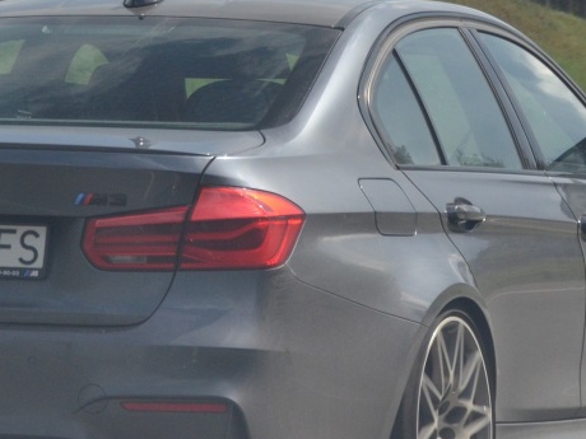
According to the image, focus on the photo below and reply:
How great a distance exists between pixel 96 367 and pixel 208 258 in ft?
1.22

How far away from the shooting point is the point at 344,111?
571 centimetres

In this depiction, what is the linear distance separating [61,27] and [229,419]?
5.06 feet

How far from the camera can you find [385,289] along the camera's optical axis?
18.0 feet

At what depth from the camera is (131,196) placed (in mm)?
5101

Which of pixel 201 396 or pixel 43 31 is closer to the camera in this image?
pixel 201 396

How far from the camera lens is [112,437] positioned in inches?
198

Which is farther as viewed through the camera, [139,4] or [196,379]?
[139,4]

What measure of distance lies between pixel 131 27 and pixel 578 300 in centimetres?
174

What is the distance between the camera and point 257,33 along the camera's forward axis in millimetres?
5974

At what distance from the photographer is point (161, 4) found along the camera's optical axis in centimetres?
616

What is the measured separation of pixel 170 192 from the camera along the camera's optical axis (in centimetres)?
510

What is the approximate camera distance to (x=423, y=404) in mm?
5703

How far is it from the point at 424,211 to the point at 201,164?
2.98 feet

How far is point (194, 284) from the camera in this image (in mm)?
5067

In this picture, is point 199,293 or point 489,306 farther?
point 489,306

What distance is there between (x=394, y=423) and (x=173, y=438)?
0.77 metres

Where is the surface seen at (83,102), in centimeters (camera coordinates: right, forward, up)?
(-56, 566, 31)

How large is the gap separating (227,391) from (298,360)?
0.77 ft

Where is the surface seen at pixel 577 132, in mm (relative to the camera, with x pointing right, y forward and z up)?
(963, 7209, 294)

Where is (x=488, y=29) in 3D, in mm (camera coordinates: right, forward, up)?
(644, 6989, 626)
